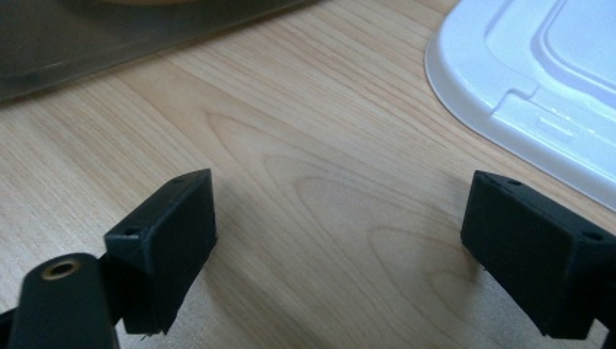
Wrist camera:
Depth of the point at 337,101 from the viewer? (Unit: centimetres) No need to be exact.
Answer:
13
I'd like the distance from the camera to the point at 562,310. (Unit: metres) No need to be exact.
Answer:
0.06
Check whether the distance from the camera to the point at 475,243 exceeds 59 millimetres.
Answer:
yes
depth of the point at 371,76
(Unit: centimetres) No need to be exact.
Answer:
13
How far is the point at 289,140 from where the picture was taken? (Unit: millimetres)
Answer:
118
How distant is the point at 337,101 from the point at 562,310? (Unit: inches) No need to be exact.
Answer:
4
